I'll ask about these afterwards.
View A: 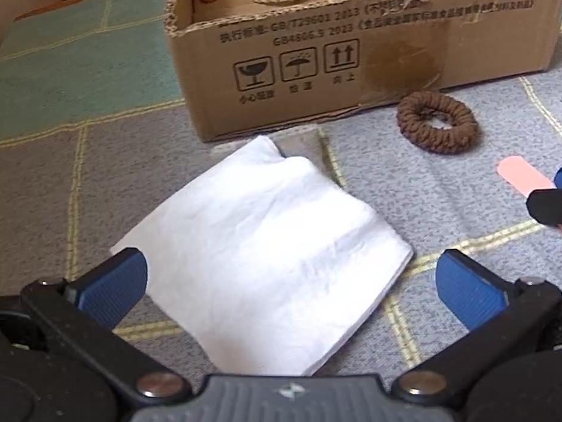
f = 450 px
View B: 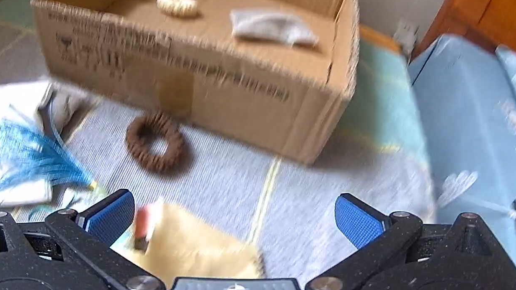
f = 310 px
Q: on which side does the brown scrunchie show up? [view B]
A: Left
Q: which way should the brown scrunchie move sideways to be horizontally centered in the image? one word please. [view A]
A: Left
